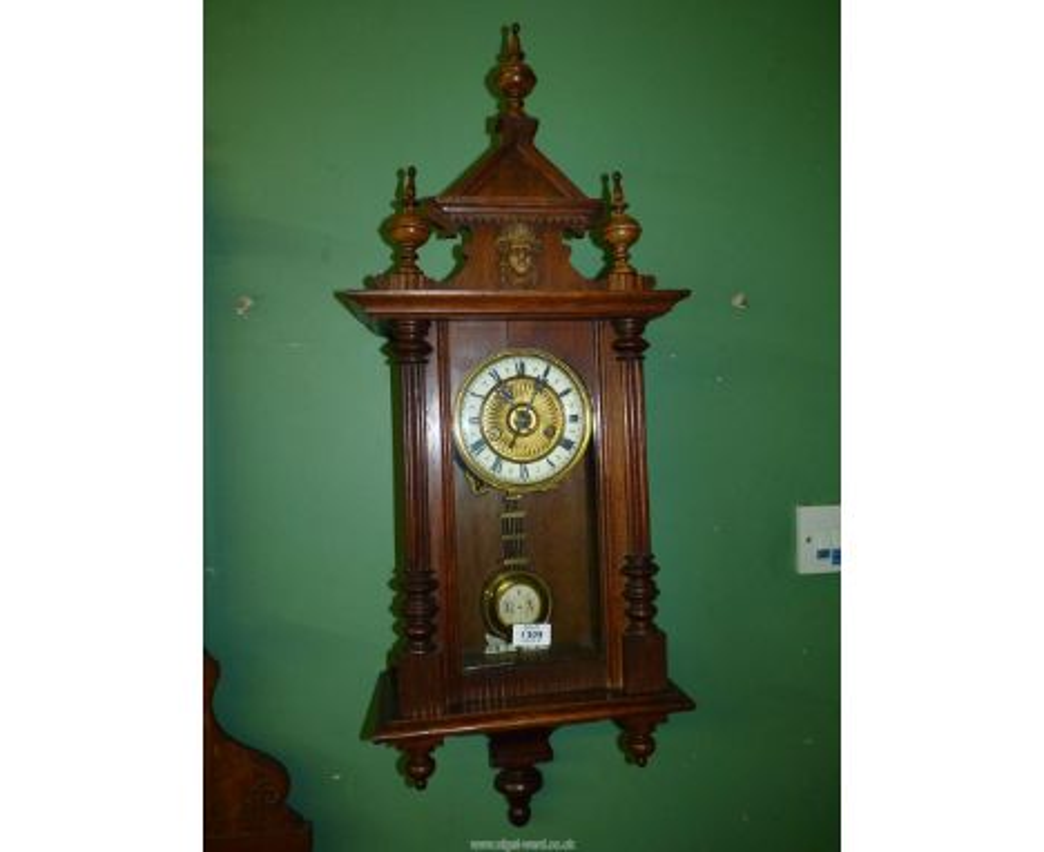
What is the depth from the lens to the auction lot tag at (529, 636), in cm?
74.2
